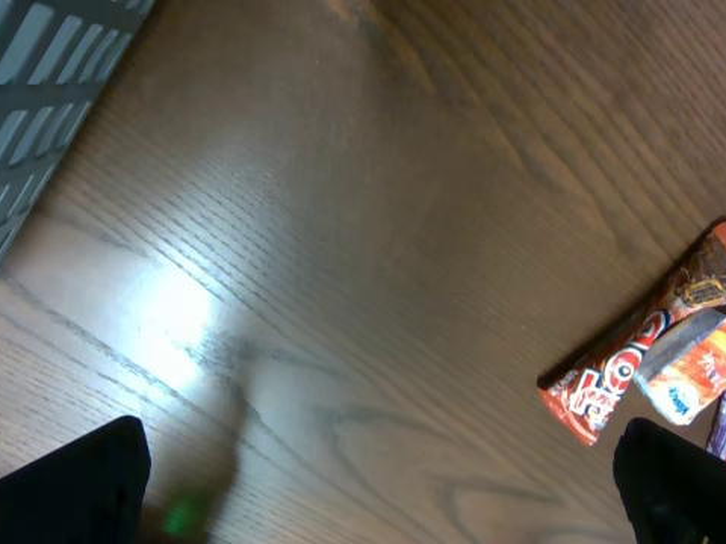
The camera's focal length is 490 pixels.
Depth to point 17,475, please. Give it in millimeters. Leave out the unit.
71
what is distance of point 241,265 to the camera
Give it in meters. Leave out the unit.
0.310
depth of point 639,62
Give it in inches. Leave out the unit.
11.7
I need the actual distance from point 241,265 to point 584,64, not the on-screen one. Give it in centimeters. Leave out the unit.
24.5
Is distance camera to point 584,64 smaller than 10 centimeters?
No.
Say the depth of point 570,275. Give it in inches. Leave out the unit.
13.2
